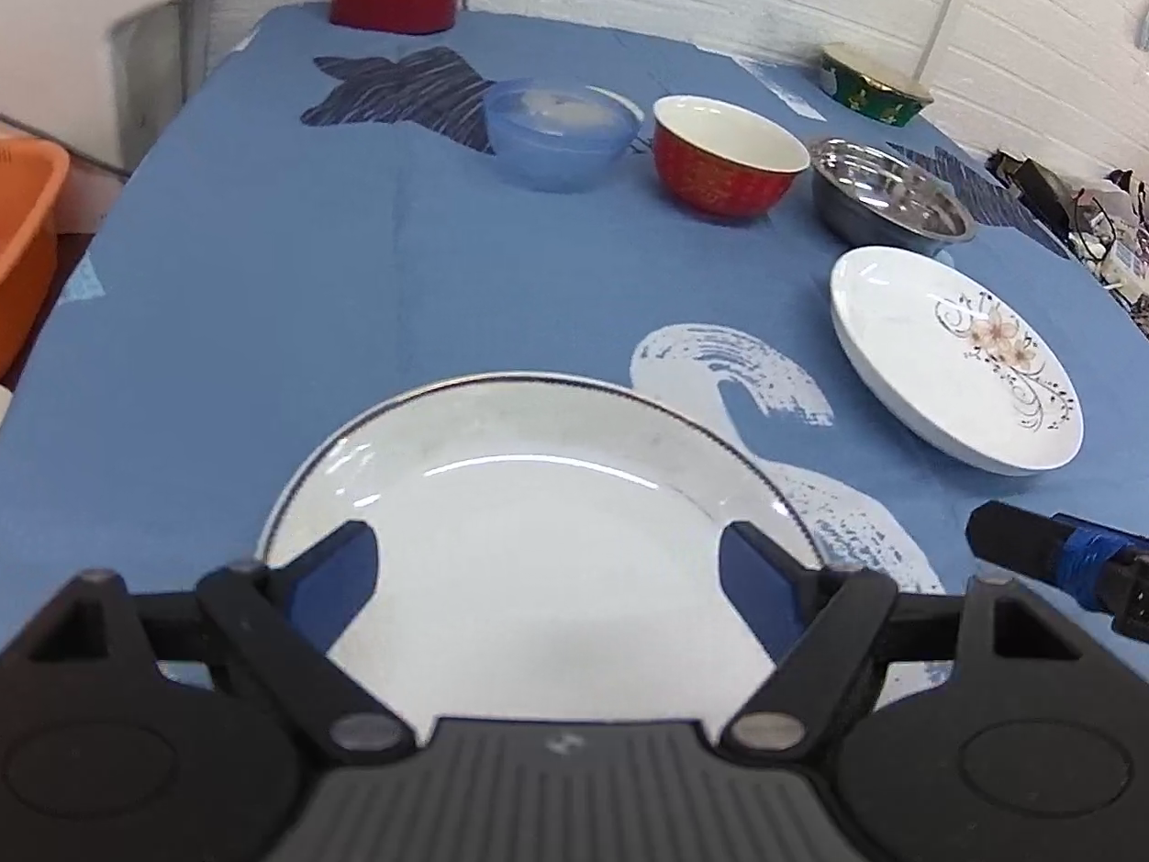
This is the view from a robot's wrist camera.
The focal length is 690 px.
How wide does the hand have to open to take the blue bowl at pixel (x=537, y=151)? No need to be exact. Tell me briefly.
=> Approximately 9 cm.
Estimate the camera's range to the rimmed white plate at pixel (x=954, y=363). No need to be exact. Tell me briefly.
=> Estimated at 37 cm.
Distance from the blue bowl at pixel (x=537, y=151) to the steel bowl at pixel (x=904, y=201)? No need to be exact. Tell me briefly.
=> Around 30 cm.
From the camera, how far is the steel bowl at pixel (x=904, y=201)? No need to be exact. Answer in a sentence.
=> It's about 48 cm away.
